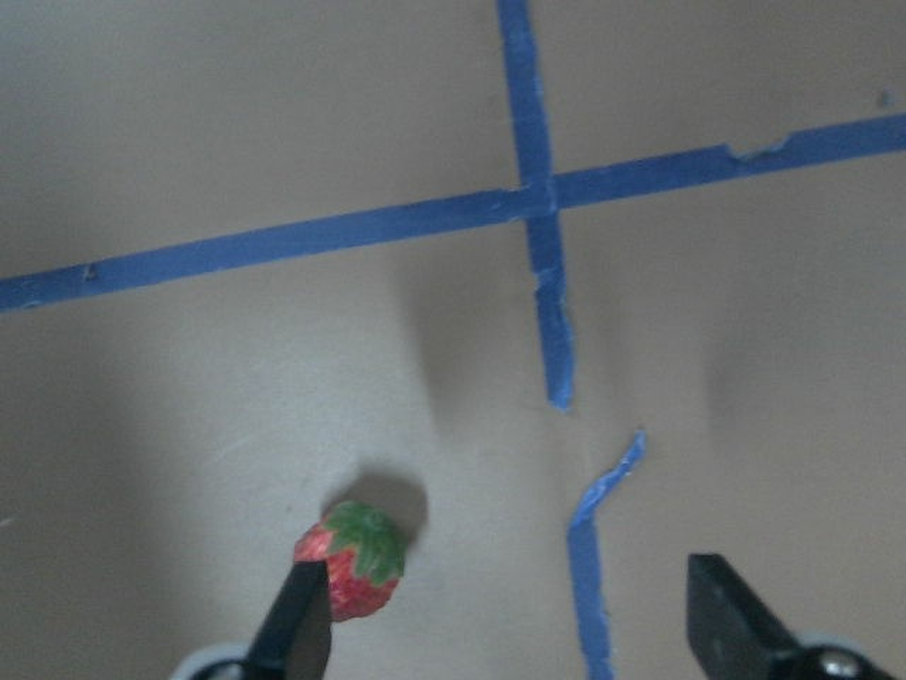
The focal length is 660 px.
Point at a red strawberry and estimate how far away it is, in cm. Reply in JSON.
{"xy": [360, 544], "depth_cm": 18.7}
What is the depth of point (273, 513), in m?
0.210
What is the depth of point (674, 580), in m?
0.205
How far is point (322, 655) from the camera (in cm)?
14.0
